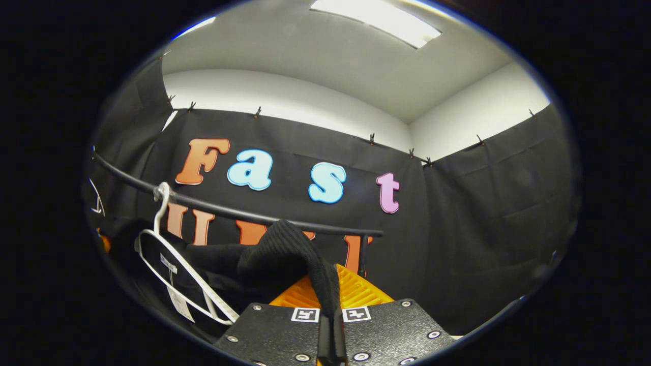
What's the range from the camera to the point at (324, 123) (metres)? 1.50 m
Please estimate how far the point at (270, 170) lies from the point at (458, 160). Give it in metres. 1.27 m
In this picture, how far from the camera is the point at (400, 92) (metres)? 1.72 m
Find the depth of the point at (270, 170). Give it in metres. 0.81 m
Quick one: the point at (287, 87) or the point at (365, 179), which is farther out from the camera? the point at (287, 87)
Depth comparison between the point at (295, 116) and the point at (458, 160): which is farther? the point at (295, 116)
